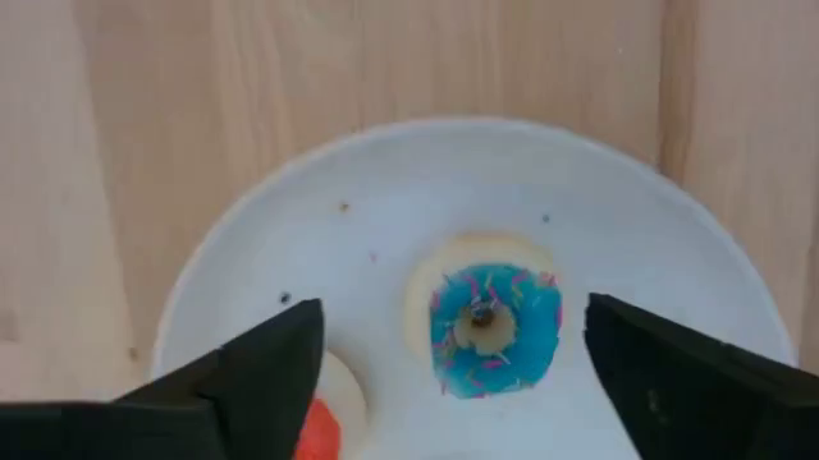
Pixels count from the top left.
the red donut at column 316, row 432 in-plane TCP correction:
left: 4 cm; down: 5 cm
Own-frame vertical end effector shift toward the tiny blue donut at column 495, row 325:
down
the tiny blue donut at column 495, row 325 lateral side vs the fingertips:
right
